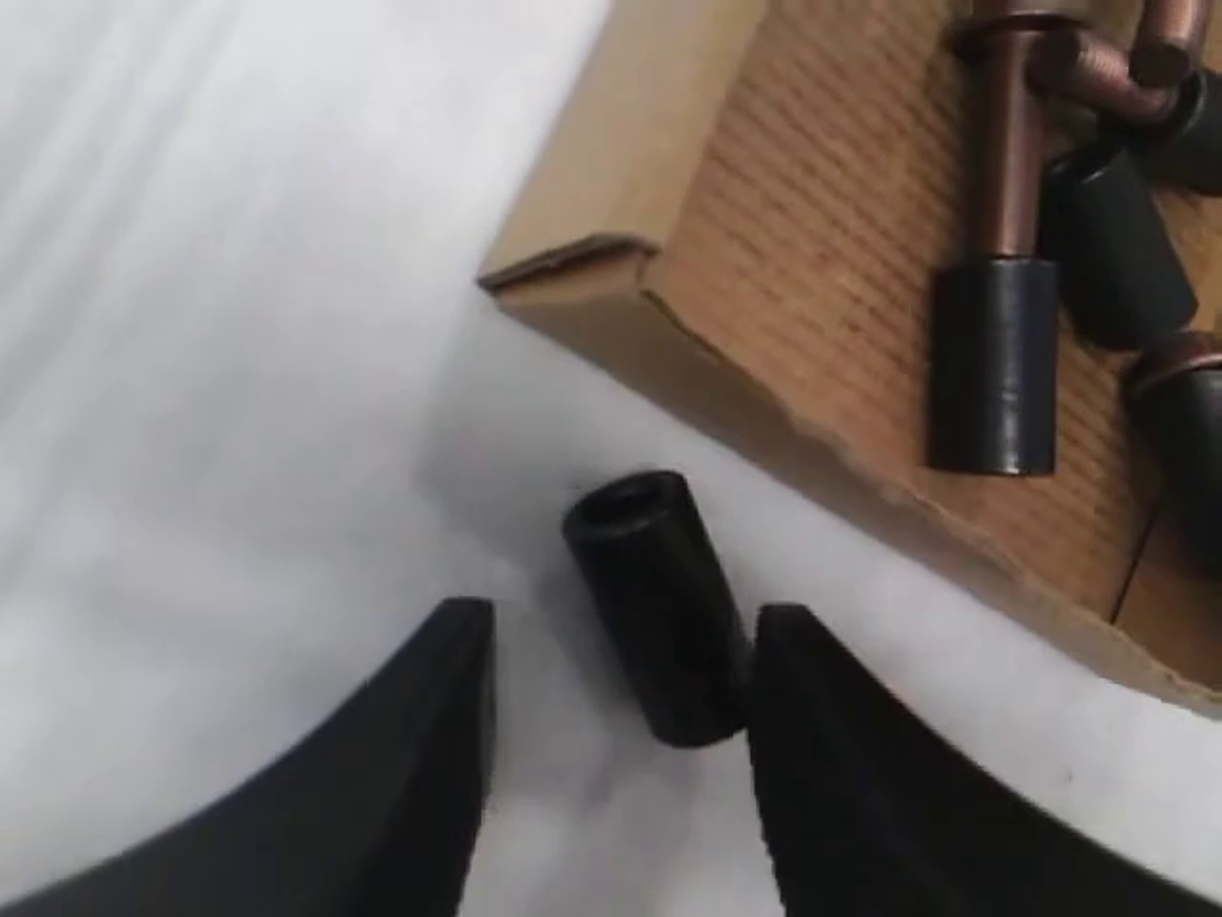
Q: Identify the one closer to the camera: the cardboard box or the loose sleeve.
A: The cardboard box
Q: Roughly how long would you say the loose sleeve is? Round it.
A: 4 centimeters
Q: Distance, the cardboard box near [631, 268] to the loose sleeve near [659, 602]? Round it.
A: 5 centimeters
